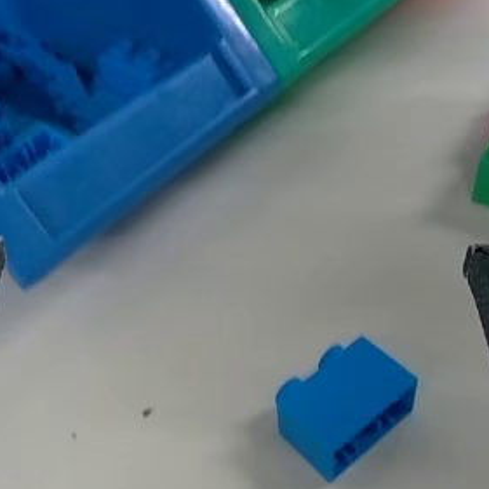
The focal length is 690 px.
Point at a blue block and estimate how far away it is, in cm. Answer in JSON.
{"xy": [348, 408], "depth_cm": 17.3}
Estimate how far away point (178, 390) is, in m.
0.200
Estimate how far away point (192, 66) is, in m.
0.247
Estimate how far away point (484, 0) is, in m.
0.338
